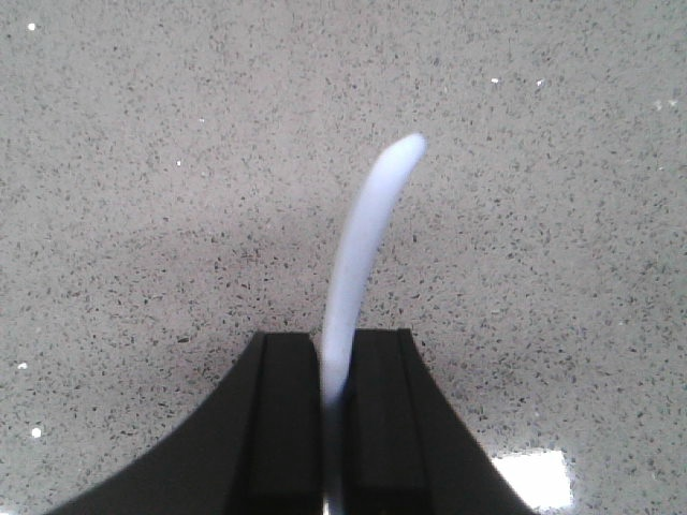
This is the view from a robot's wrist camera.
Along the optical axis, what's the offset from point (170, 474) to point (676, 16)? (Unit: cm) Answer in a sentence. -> From the camera, point (676, 16) is more distant than point (170, 474) by 25.3 centimetres.
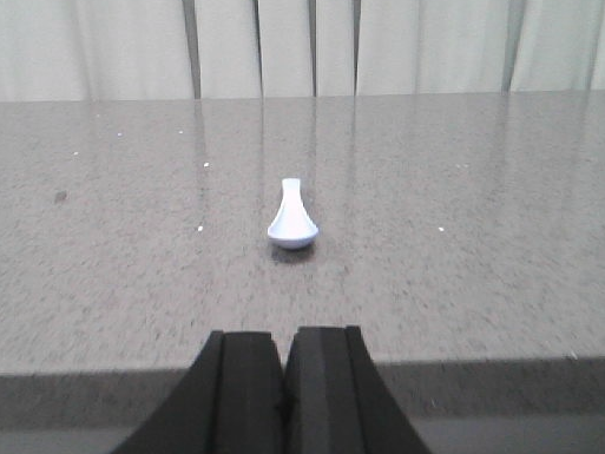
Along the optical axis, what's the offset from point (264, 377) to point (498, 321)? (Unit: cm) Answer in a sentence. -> From the camera, point (498, 321) is more distant than point (264, 377) by 23.8 centimetres.
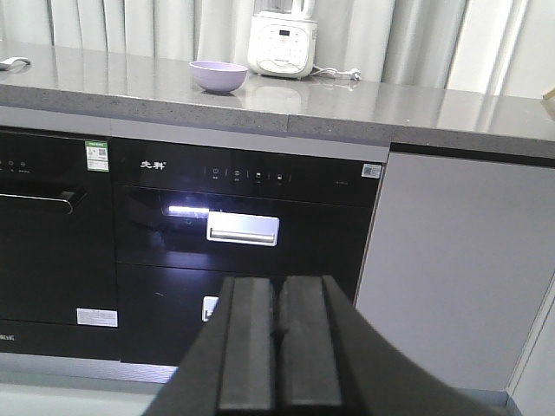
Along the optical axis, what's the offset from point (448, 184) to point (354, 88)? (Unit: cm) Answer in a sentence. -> From the camera, point (354, 88) is more distant than point (448, 184) by 32.0 centimetres.
